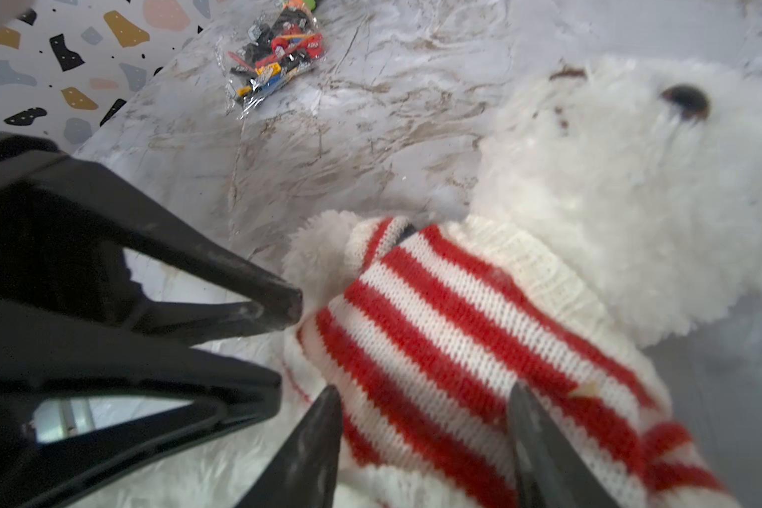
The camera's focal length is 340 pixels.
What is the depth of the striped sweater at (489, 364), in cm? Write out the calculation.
Actual span ≈ 12.1 cm
Edges: (283, 364), (651, 364)
Apparent span = 651 - 283 = 368 px
Depth = focal length · actual span / apparent span = 340 · 12.1 / 368 = 11.2 cm
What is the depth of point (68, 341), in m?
0.07
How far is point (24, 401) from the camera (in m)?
0.07
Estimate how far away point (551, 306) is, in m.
0.10
